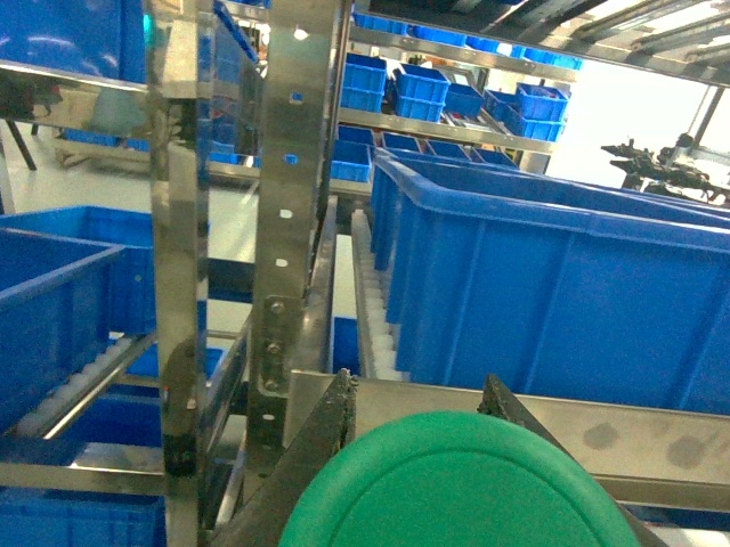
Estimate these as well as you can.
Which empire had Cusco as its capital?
Cusco was the capital of the Inca Empire.
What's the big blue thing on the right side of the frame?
A blue storage bin
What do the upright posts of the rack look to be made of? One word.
Metal
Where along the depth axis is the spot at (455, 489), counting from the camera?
60 mm
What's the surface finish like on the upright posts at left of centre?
Shiny, with punched holes
